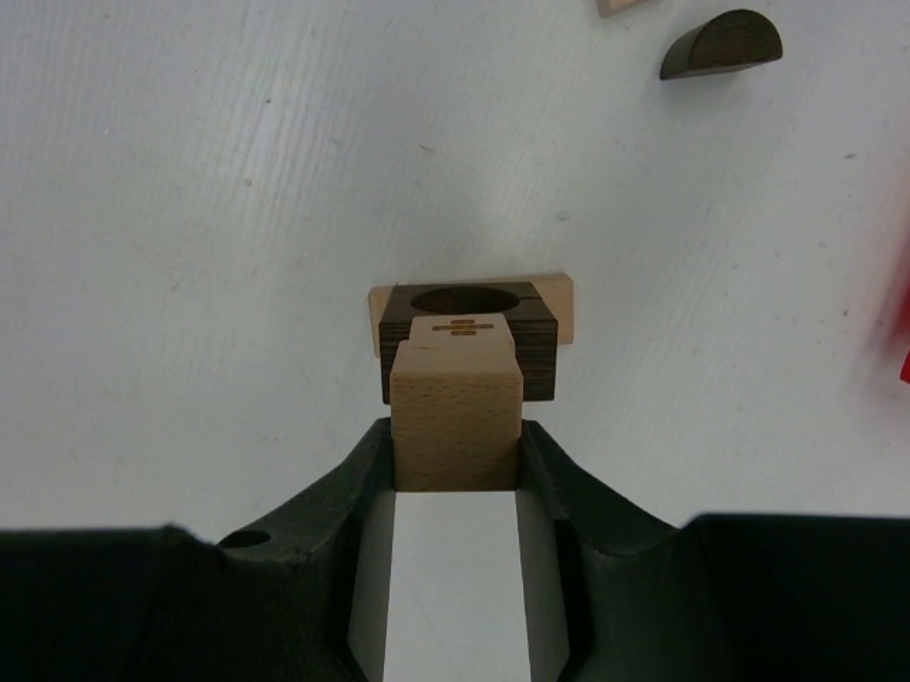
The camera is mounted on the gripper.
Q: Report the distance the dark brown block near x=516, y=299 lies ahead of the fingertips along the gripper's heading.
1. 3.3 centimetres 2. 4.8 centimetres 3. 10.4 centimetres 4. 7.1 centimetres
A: 4
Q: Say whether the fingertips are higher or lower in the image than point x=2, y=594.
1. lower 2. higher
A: 2
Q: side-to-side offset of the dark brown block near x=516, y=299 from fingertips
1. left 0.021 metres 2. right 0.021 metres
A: 2
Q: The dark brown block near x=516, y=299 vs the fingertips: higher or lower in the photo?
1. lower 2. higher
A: 2
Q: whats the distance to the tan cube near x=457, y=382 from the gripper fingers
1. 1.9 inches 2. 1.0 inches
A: 2
